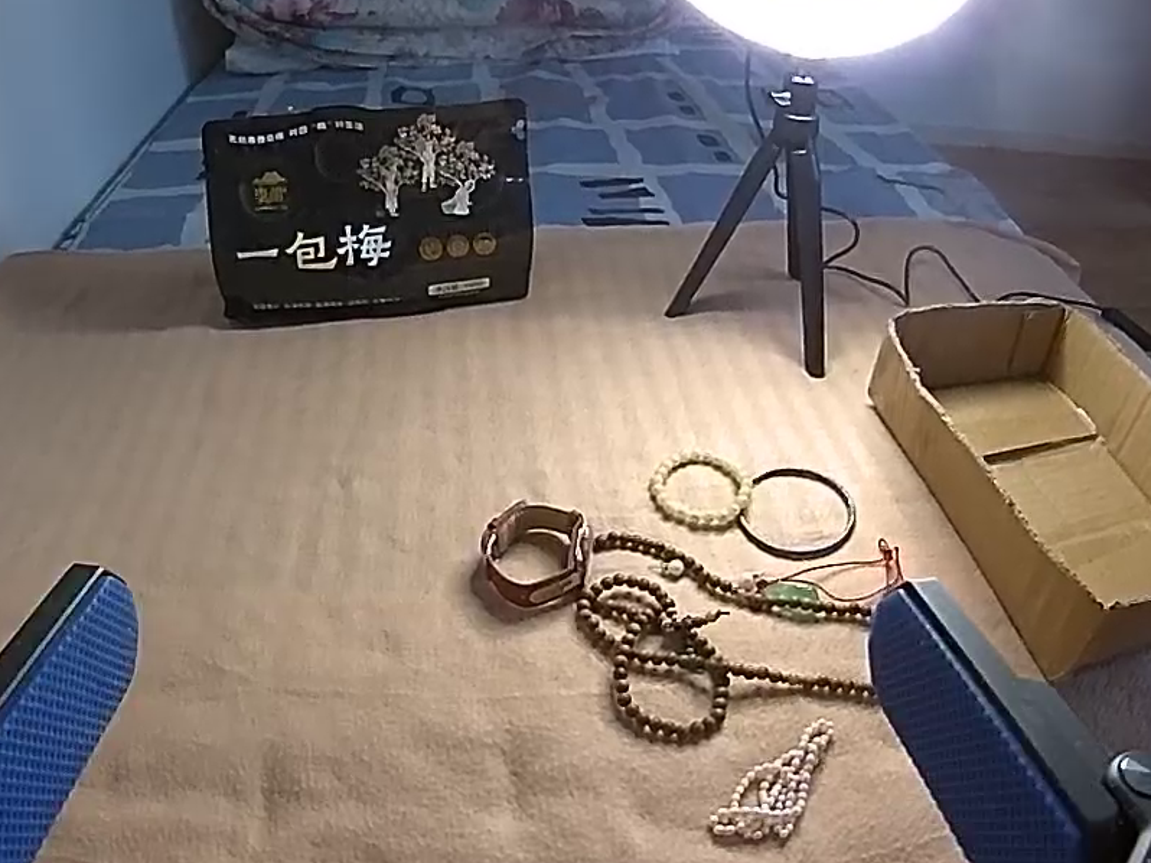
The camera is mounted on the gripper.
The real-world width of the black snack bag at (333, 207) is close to 15.1cm.
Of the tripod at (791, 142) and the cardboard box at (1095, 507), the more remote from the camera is the tripod.
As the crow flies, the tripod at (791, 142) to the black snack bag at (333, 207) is 32.6cm.
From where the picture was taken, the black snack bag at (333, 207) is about 62.9cm away.
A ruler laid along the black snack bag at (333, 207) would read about 23.6cm.
